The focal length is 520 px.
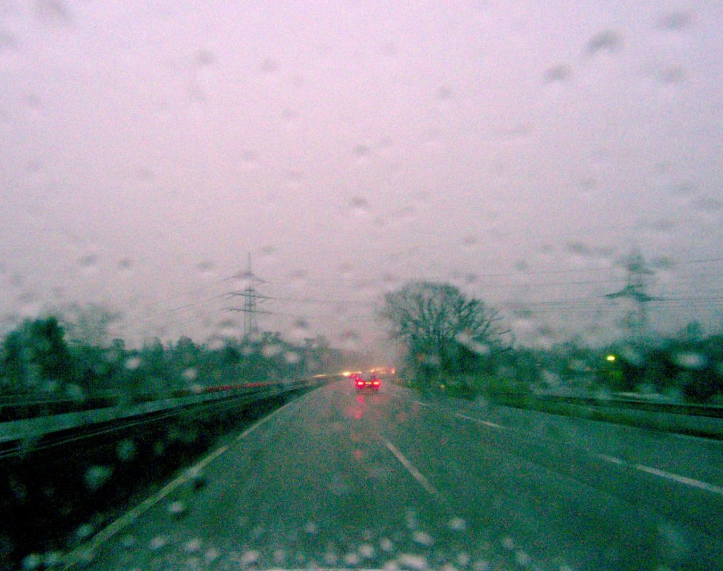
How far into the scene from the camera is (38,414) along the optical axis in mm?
5809

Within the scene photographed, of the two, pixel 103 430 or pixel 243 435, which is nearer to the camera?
pixel 103 430

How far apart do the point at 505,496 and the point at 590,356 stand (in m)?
80.2

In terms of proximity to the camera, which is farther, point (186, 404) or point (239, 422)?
point (239, 422)

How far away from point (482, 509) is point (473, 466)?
293 centimetres

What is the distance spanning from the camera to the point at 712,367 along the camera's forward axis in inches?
1973

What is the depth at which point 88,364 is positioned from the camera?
141 feet

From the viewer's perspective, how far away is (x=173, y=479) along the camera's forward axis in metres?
7.11

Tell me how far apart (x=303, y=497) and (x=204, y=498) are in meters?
1.26

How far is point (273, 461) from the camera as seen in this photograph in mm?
8868

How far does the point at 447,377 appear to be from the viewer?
47.7 m

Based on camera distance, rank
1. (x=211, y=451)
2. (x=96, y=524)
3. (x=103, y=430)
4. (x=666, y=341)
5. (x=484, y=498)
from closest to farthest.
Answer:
1. (x=96, y=524)
2. (x=484, y=498)
3. (x=103, y=430)
4. (x=211, y=451)
5. (x=666, y=341)

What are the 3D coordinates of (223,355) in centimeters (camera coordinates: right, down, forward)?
(-615, 301, 2200)

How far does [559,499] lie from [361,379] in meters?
36.6

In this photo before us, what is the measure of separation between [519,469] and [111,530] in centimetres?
620

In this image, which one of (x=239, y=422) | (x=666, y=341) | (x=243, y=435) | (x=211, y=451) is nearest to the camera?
(x=211, y=451)

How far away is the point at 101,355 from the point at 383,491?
50.1m

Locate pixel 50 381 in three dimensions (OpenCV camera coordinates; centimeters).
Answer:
(-2604, 766, 3996)

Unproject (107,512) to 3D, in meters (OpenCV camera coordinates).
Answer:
(-2.94, 2.54, 5.35)

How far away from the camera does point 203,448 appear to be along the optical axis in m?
10.2

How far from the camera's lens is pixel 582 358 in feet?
263

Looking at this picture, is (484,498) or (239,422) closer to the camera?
(484,498)

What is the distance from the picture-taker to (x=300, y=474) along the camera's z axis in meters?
7.64
